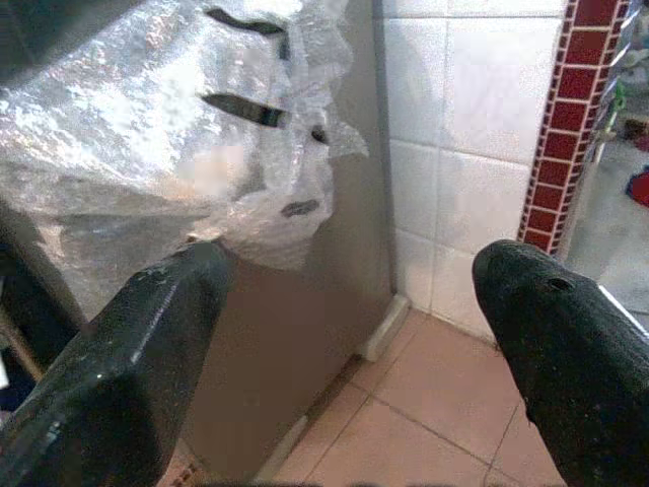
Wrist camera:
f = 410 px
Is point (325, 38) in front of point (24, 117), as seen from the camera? no
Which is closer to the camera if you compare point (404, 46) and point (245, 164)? point (245, 164)
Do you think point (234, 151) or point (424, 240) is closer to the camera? point (234, 151)
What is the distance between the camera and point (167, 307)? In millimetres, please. 69 mm
